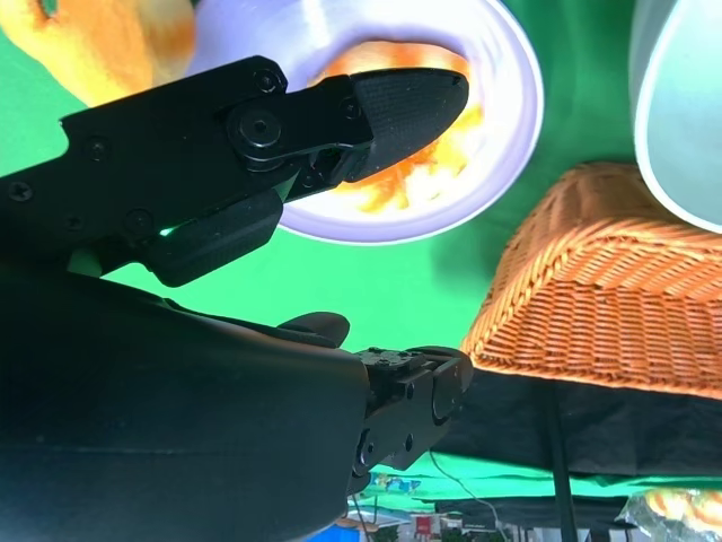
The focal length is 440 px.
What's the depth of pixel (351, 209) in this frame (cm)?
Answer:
approximately 31.1 cm
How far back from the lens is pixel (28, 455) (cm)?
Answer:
approximately 4.6 cm
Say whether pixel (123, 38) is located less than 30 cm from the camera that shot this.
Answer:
yes
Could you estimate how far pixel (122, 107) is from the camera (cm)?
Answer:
approximately 6.9 cm
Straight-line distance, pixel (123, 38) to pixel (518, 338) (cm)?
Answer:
approximately 34.0 cm
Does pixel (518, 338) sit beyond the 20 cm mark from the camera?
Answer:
yes
